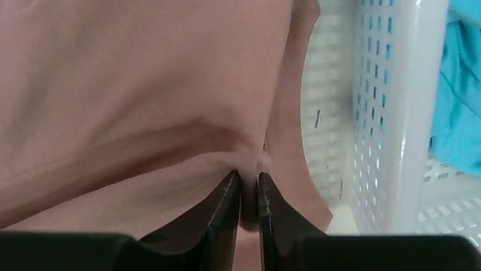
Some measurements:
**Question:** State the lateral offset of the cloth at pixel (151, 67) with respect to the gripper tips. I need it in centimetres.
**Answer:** 5.1 cm to the left

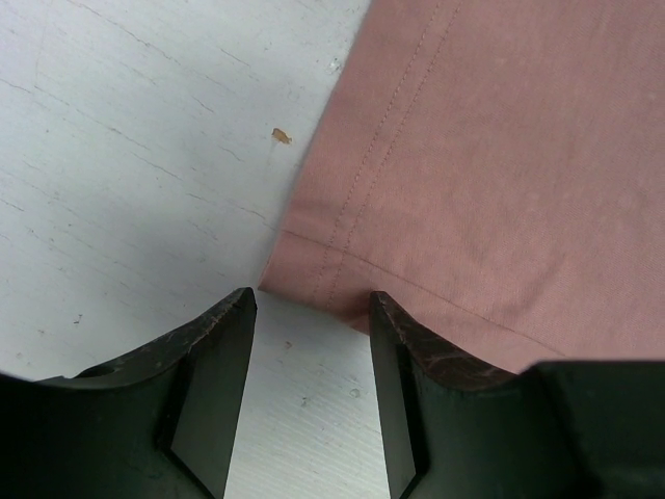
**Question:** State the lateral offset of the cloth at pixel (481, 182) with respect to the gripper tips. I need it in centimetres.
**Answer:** 6.0 cm to the right

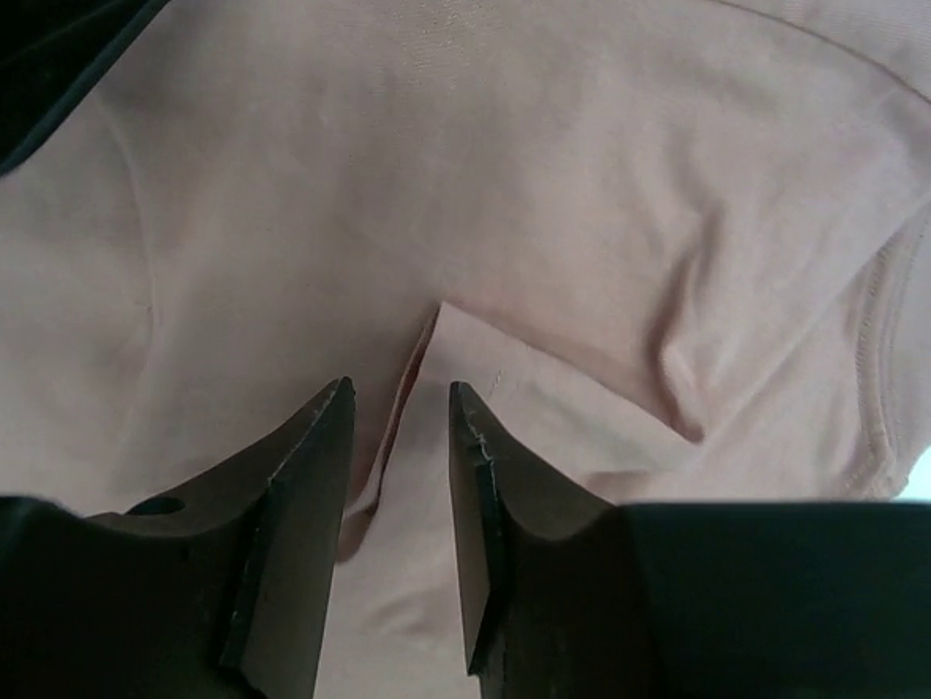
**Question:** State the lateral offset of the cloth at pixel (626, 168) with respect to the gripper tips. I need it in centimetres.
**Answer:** 5.9 cm to the right

